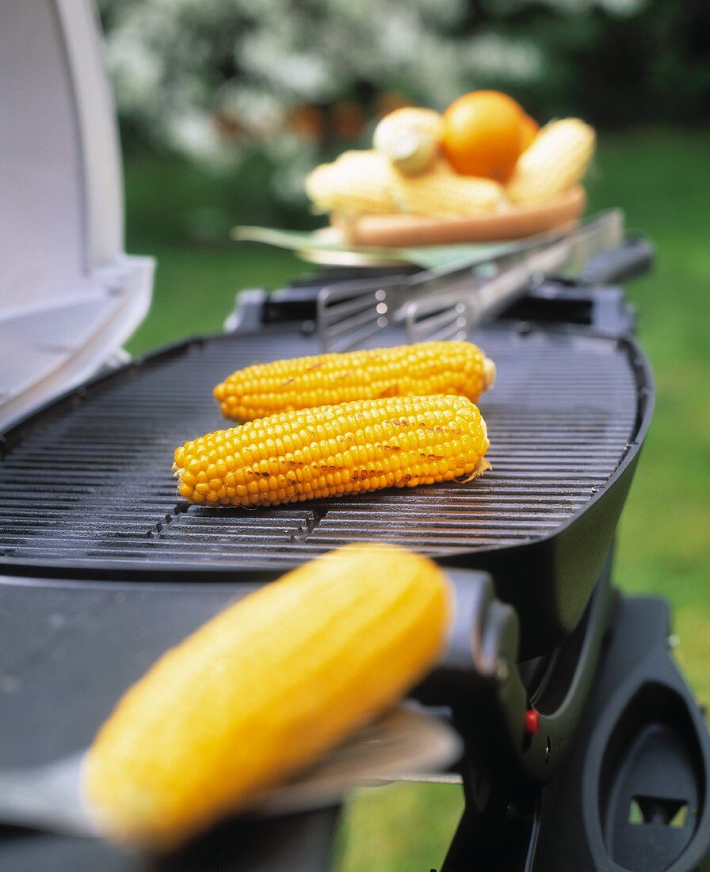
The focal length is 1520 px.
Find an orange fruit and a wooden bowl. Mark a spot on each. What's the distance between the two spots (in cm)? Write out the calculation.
Orange fruit: pixel (483, 134), depth: about 161.5 cm
Wooden bowl: pixel (463, 227), depth: about 156.3 cm
Difference across the image: about 10.9 cm
Depth difference = 161.5 - 156.3 = 5.2 cm
Distance = sqrt(difference across the image^2 + depth difference^2) = sqrt(10.9^2 + 5.2^2) = 12.1 cm
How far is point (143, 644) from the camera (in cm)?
87.4
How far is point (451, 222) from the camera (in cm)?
156.1
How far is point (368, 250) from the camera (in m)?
1.568
